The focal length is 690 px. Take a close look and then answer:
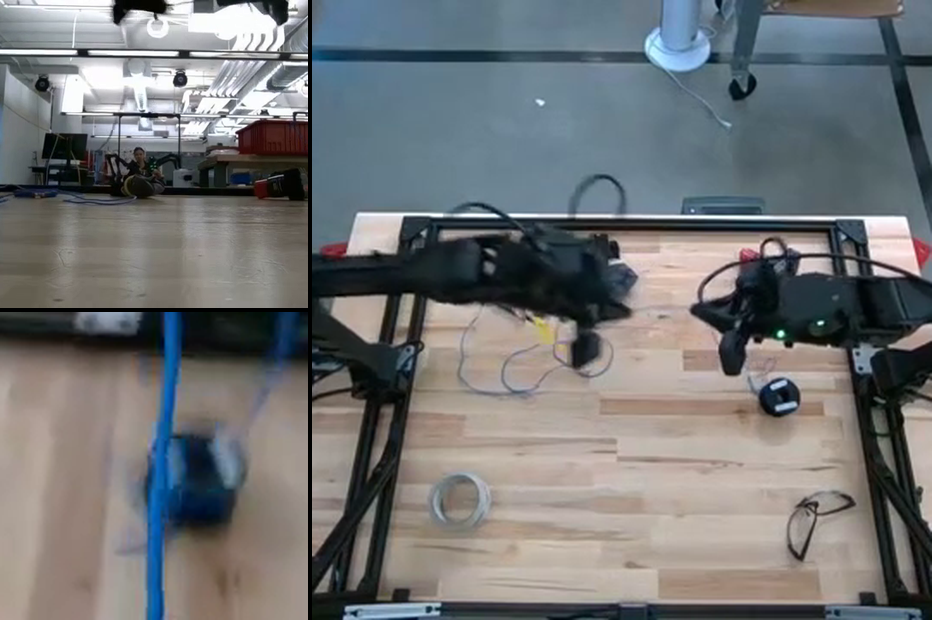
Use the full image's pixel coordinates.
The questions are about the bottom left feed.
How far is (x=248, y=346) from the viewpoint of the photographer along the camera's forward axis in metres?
0.586

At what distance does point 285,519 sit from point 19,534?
18.1 cm

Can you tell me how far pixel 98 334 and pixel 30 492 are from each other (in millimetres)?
163

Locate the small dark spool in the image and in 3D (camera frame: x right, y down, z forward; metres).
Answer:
(196, 479), at (0.027, 0.010, 0.452)

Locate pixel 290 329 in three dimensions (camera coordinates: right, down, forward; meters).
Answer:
(0.108, -0.109, 0.584)

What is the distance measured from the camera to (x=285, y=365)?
0.577m

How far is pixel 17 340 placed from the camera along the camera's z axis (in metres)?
0.570

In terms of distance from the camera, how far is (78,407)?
52.7cm

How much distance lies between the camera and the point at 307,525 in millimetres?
476

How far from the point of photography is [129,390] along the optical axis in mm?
544

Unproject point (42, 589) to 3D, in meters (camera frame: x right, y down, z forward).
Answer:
(-0.071, 0.078, 0.424)

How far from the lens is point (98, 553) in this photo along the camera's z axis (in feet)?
1.461

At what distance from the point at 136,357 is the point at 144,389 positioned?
0.120 feet

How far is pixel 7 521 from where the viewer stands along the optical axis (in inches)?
17.88

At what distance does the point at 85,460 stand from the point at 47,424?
0.045m
